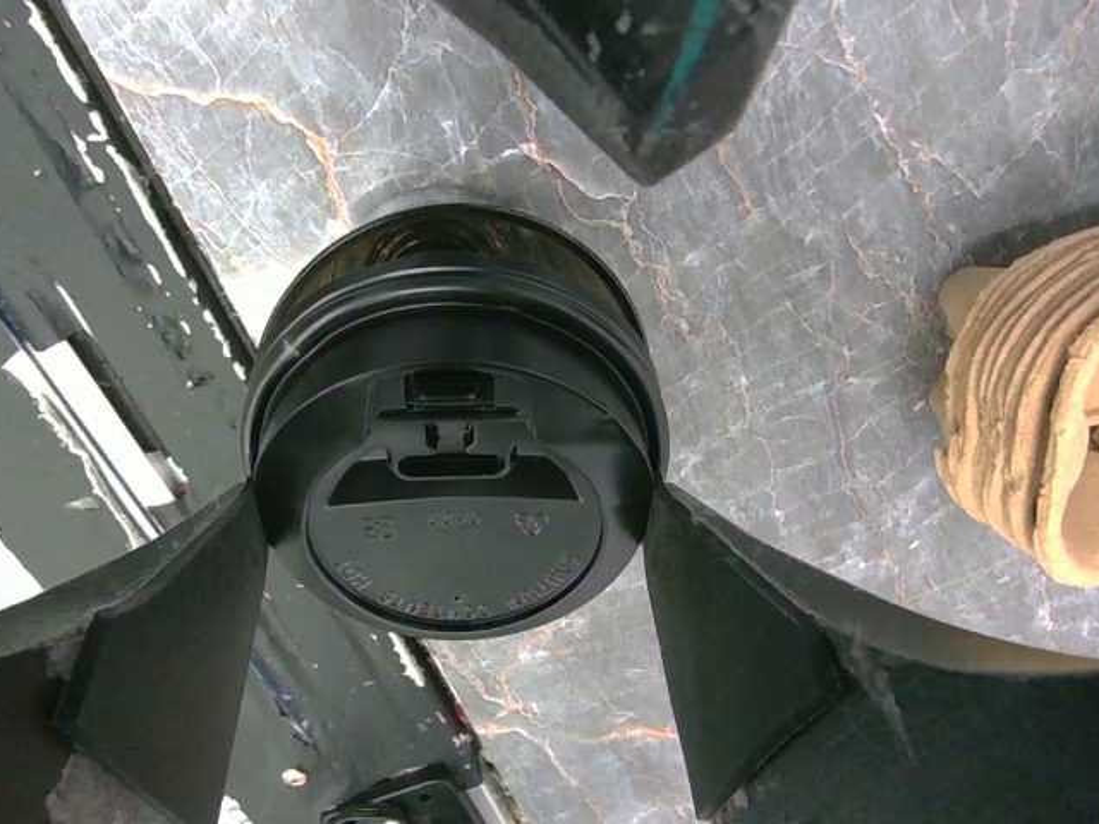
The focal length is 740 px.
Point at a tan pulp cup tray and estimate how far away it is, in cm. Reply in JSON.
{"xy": [1062, 402], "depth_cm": 19.9}
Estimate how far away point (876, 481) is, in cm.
31.0
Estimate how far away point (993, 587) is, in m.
0.35
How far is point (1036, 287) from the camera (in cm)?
21.4
